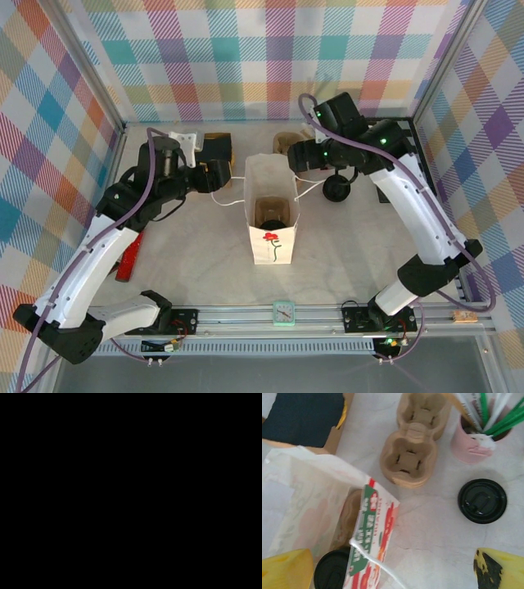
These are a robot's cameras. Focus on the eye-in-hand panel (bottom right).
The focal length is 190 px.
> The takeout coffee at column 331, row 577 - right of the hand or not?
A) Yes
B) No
B
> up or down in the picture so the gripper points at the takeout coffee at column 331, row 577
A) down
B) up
A
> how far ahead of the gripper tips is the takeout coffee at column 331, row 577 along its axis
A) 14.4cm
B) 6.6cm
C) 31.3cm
A
